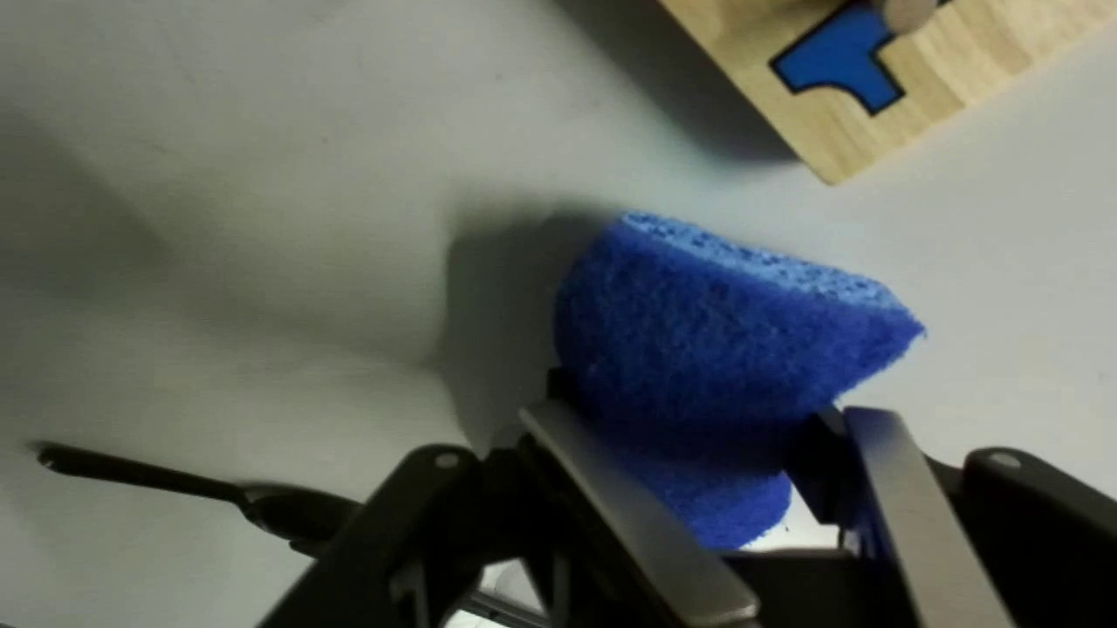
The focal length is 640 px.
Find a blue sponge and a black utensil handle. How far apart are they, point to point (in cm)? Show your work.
Blue sponge: at (719, 334), depth ≈ 12.6 cm
Black utensil handle: at (67, 460), depth ≈ 30.0 cm
Difference across the image ≈ 27.0 cm
Depth difference = 30.0 - 12.6 = 17.4 cm
Distance = sqrt(difference across the image^2 + depth difference^2) = sqrt(27.0^2 + 17.4^2) = 32.1 cm
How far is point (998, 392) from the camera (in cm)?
16.7
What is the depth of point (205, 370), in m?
0.23
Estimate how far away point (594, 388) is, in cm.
13.9
